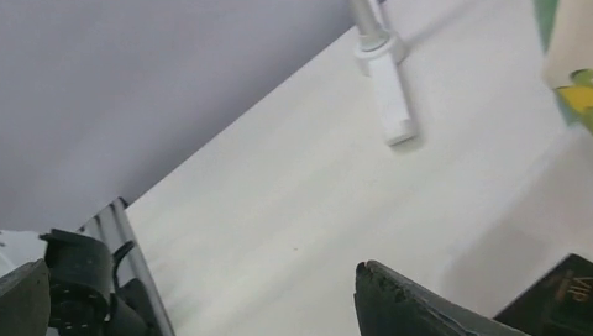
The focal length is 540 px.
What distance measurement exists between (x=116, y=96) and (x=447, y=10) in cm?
44.5

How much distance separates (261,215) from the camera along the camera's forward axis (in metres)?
0.595

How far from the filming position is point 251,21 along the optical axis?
776 mm

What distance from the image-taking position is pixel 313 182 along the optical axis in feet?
1.958

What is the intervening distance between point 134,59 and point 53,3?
0.412ft

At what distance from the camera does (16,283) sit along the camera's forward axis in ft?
0.368

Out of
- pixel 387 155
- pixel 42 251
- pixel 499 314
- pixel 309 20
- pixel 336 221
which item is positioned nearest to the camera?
pixel 499 314

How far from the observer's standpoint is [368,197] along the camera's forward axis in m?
0.540

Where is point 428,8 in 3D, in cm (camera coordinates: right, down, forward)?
(16.4, -20.4, 74.4)

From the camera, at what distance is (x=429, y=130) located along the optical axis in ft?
1.869

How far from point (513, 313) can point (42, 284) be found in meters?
0.337

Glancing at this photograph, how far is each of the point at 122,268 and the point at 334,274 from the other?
0.294 meters

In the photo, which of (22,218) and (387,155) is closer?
(387,155)

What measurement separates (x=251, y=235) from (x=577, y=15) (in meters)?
0.395

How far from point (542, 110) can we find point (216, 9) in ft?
1.419

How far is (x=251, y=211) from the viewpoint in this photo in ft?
2.002

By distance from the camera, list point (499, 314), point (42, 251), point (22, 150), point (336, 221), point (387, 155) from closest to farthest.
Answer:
point (499, 314) < point (42, 251) < point (336, 221) < point (387, 155) < point (22, 150)

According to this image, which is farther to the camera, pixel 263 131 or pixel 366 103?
pixel 263 131

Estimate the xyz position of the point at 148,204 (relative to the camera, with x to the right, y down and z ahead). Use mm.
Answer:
(-209, 51, 733)

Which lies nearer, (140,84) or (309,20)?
(140,84)

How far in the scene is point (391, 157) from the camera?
0.568m

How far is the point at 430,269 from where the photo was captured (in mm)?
447

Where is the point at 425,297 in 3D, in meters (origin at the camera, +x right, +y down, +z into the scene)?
(0.027, 0.027, 0.116)
